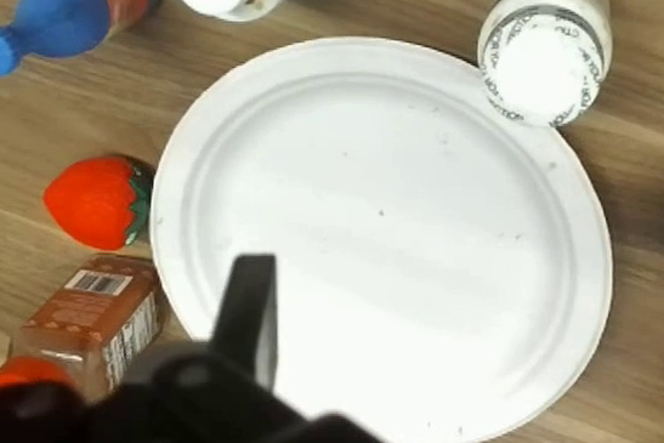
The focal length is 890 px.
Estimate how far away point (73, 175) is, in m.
0.424
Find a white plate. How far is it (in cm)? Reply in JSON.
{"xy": [382, 244], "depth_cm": 43.0}
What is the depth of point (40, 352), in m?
0.399
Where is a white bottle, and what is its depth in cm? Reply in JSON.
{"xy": [546, 40], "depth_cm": 28.6}
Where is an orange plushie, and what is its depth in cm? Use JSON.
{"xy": [98, 203], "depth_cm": 41.7}
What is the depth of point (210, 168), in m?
0.424
